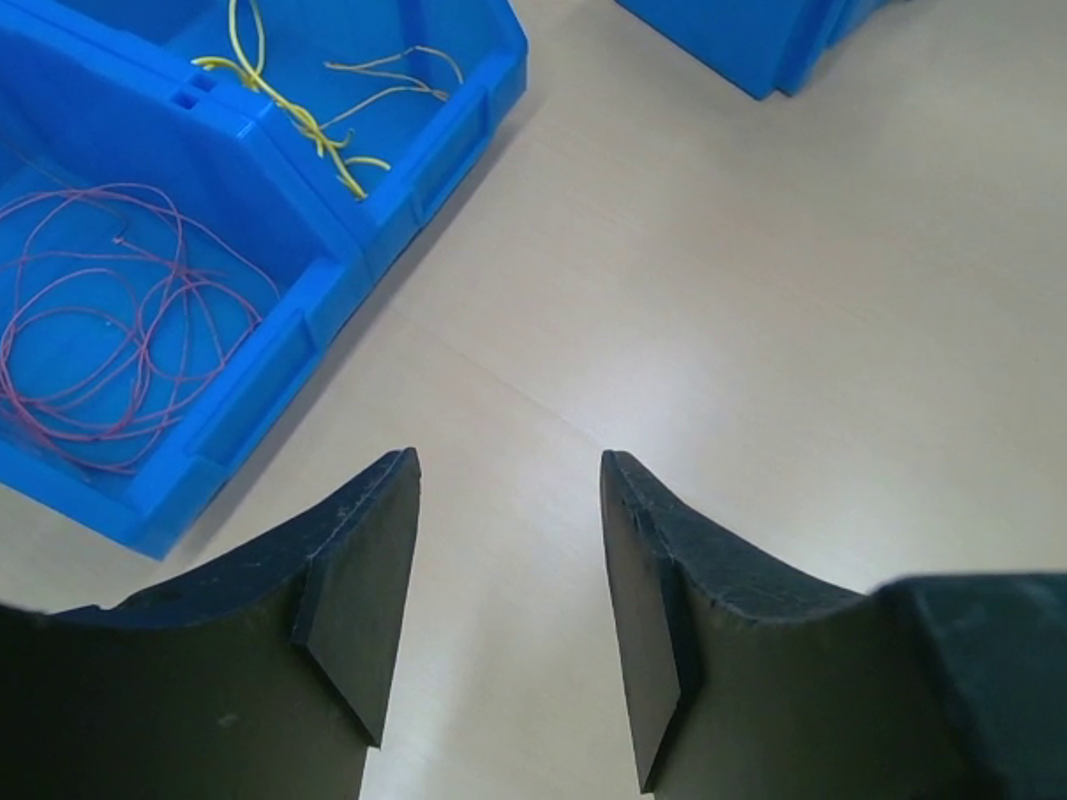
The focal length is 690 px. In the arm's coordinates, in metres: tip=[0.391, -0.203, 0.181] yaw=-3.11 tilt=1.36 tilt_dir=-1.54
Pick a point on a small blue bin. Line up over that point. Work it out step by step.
Small blue bin: at (156, 7)
Spot straight below the gripper: (522, 600)
Error right in the image ≈ -0.217 m
Error up in the image ≈ 0.331 m
Image right, in the arm's axes = (cos(yaw), sin(yaw)) = (cos(-3.11), sin(-3.11)) = (-1.000, -0.032)
Image up, in the arm's axes = (-sin(yaw), cos(yaw)) = (0.032, -1.000)
Move = error right · image right + error up · image up = -0.217 · (-1.000, -0.032) + 0.331 · (0.032, -1.000) = (0.228, -0.324) m
Goal = tip + move = (0.391, -0.203) + (0.228, -0.324) = (0.619, -0.527) m
Distance to move = √(0.228² + (-0.324)²) = 0.396 m
Already lined up (within 0.02 m)? 0.396 ≥ 0.02, so no
